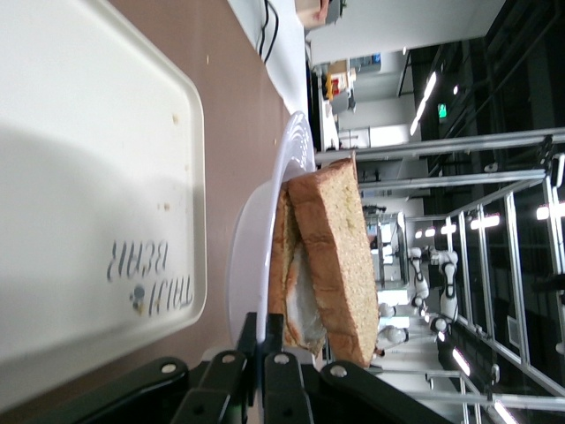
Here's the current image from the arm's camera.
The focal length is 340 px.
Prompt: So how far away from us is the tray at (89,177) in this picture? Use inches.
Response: 9.7 in

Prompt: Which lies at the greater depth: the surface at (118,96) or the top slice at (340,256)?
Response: the surface at (118,96)

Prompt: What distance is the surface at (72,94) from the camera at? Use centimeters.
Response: 23.8 cm

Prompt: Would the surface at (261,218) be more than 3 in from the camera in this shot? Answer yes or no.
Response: yes

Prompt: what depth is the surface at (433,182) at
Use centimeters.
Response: 188.7 cm

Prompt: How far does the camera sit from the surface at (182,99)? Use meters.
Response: 0.383 m

